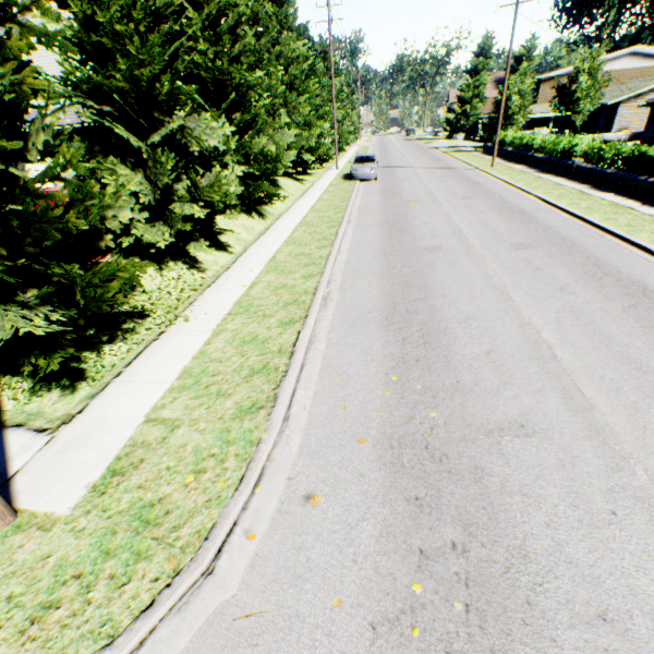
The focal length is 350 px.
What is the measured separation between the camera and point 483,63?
55713 millimetres

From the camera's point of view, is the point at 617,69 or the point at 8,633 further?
the point at 617,69

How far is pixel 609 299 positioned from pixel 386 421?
6.21 meters

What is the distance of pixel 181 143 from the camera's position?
939 centimetres

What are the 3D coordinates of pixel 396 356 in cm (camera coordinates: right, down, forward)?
(125, 55, 632)

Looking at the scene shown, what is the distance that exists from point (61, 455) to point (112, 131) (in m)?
8.60

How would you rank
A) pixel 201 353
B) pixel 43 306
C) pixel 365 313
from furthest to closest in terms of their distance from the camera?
pixel 365 313 > pixel 201 353 > pixel 43 306

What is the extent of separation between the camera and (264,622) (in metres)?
2.97

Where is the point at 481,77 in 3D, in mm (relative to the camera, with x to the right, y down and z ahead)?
(24664, -39780, 56902)

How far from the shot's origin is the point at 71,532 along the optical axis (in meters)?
3.72

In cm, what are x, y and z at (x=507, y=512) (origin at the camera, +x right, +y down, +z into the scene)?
(192, 198, 368)

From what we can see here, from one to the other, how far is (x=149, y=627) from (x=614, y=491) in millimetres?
4832

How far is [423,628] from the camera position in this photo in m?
2.86

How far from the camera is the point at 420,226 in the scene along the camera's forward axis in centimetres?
1391

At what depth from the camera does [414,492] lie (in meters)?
3.97

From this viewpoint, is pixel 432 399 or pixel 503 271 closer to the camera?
pixel 432 399

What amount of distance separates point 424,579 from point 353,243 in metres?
10.8

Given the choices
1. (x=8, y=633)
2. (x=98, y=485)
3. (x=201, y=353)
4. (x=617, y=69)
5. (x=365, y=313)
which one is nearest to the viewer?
(x=8, y=633)

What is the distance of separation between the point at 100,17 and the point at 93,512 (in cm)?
900

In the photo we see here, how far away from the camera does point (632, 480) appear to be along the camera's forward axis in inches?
154

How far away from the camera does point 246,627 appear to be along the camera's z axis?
2947 millimetres

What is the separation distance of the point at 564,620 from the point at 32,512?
5.49 metres

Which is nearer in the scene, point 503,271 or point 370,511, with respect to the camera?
point 370,511
